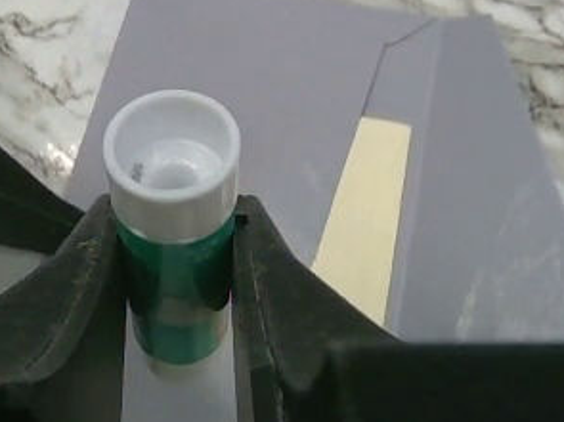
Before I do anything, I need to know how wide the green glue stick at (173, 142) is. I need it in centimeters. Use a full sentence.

The real width of the green glue stick at (173, 142) is roughly 1.7 cm.

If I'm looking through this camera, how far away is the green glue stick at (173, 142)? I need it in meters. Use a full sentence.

The range from the camera to the green glue stick at (173, 142) is 0.110 m.

